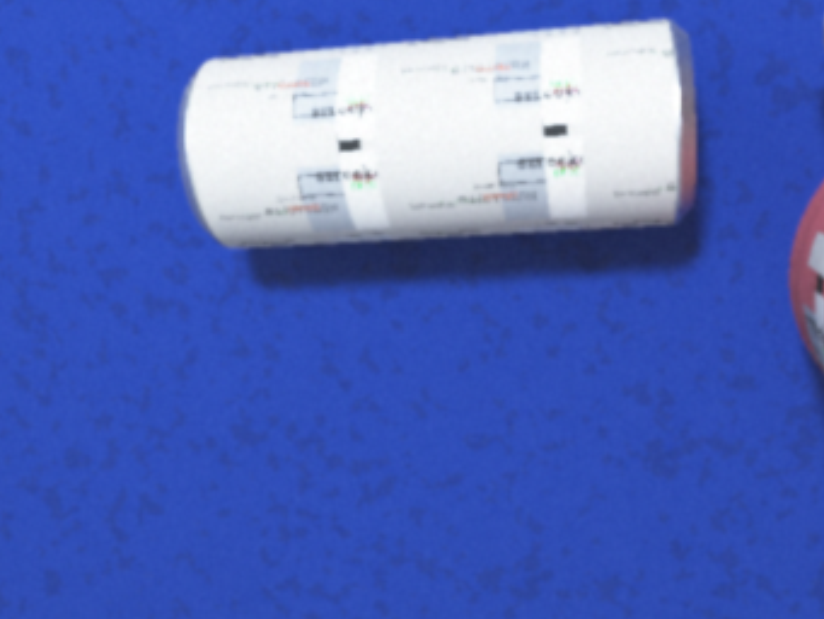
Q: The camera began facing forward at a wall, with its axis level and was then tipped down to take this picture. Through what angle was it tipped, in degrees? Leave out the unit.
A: 76
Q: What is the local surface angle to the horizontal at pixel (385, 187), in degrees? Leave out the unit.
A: 25
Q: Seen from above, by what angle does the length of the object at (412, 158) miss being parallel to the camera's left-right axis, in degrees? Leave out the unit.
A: 4
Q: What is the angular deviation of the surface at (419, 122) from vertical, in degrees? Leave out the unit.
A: 80
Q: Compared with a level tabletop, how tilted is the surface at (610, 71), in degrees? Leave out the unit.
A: 31
